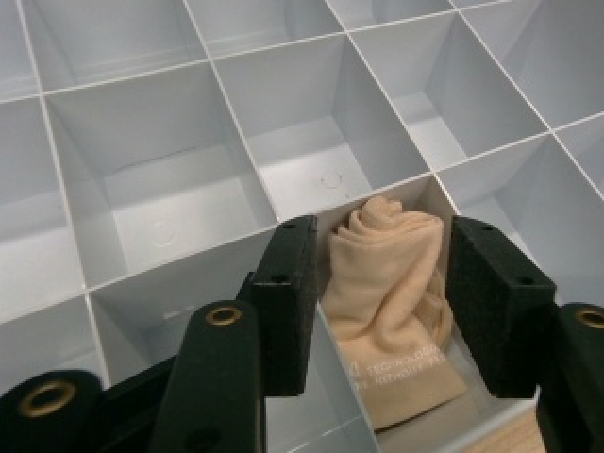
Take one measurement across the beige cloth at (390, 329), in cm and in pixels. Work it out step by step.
True size ~ 7.8 cm
Opposite edges: (372, 199), (403, 420)
Size in pixels = sqrt((403 - 372)**2 + (420 - 199)**2) = 223 px
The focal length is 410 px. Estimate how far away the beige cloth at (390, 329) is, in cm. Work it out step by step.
Distance from the camera = focal length * true size / size in pixels = 410 * 7.8 / 223 = 14.3 cm
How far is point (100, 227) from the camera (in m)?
0.159
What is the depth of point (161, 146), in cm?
19.4
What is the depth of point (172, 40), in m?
0.225
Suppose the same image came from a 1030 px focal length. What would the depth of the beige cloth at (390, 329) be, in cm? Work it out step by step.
Distance from the camera = focal length * true size / size in pixels = 1030 * 7.8 / 223 = 36.0 cm
